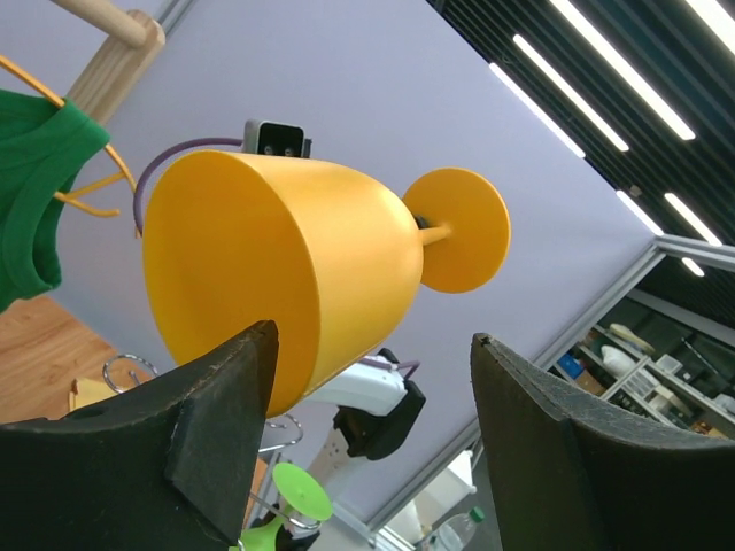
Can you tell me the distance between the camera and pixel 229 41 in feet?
2.788

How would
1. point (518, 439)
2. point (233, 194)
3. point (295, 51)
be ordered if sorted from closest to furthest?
point (518, 439), point (233, 194), point (295, 51)

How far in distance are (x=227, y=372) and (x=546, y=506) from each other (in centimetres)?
7.1

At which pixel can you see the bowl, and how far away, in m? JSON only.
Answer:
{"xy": [287, 264], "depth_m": 0.145}

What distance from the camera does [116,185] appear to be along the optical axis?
0.914m

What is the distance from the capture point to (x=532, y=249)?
3.036ft

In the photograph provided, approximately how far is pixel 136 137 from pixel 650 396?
514.1 centimetres

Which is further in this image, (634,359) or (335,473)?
(634,359)

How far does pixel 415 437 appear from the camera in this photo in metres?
1.026

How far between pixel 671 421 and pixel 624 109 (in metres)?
3.028

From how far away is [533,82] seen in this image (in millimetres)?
3530

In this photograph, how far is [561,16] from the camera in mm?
2624

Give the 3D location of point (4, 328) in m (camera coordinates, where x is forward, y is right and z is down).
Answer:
(0.773, -0.646, 0.086)

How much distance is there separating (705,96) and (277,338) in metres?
2.870

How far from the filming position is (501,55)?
3.497 metres

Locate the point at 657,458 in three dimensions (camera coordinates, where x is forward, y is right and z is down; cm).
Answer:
(5.0, 3.2, 2.0)

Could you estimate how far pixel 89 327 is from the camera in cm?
98.2

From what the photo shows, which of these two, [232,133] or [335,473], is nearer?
[335,473]
